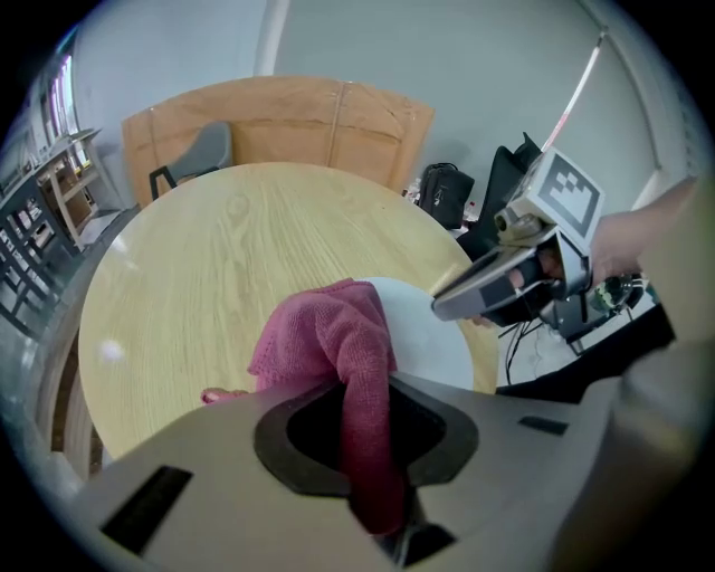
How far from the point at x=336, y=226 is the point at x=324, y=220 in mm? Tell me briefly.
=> Looks like 21 mm.
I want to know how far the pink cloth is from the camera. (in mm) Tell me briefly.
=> Roughly 92 mm from the viewpoint.
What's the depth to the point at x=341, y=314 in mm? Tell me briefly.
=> 99 mm or so.
